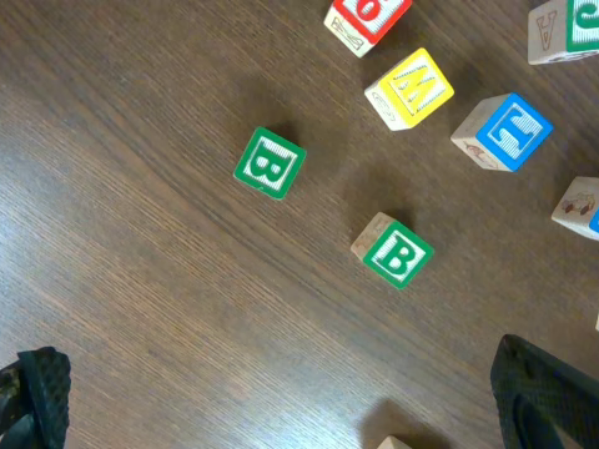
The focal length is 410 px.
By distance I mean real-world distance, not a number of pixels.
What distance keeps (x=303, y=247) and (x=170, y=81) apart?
0.417ft

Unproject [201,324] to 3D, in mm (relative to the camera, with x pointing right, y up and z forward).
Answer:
(-64, -65, 260)

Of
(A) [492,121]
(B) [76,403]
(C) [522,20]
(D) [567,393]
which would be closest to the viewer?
(D) [567,393]

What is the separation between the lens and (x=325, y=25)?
232 millimetres

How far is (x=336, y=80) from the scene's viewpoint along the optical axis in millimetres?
238

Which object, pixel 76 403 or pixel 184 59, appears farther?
pixel 76 403

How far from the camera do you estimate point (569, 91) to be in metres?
0.250

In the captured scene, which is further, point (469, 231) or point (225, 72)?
point (469, 231)

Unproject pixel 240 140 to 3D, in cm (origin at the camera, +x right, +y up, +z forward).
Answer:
(-3.6, 5.0, 24.0)

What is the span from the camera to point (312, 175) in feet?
0.811

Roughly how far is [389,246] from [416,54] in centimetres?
10.1

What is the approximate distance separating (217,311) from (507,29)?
24.2cm

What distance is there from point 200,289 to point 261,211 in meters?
0.064

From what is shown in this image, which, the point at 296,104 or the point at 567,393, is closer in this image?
the point at 567,393

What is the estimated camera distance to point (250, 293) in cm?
25.8

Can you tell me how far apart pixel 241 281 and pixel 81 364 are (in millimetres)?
123

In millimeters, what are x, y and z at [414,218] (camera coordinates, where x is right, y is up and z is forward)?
(71, 3, 257)

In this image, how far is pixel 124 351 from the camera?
0.851ft

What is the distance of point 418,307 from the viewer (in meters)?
0.268

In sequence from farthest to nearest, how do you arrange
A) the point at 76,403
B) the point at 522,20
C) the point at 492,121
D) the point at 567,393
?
the point at 76,403
the point at 522,20
the point at 492,121
the point at 567,393

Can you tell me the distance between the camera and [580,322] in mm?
278

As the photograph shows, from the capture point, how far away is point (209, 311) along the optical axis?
0.258 meters

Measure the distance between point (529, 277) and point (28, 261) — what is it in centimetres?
32.0
